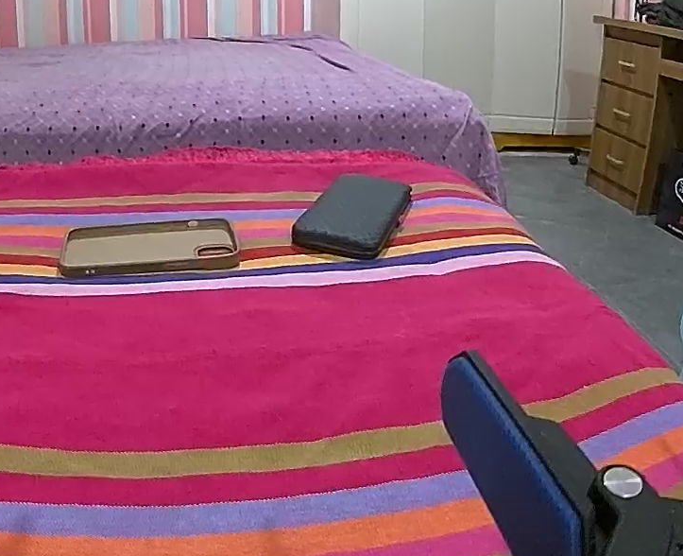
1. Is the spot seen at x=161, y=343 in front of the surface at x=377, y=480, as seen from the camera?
No.
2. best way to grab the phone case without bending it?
grip it lightly by the rim
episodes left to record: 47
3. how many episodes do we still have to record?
47 episodes
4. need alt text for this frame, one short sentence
A gripper reaches over a bright striped blanket with a phone case and a dark zip-up case on it.
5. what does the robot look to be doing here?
probably picking up an item from the bed
